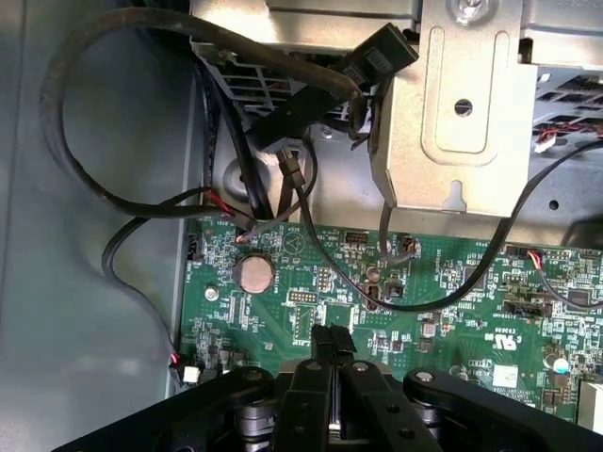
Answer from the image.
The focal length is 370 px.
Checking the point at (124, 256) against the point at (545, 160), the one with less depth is the point at (124, 256).
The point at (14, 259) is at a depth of 0.092 meters.
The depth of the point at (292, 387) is 0.096 meters.
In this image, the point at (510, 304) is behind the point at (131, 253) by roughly 0.051 meters.
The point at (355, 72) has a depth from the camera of 0.131 meters.
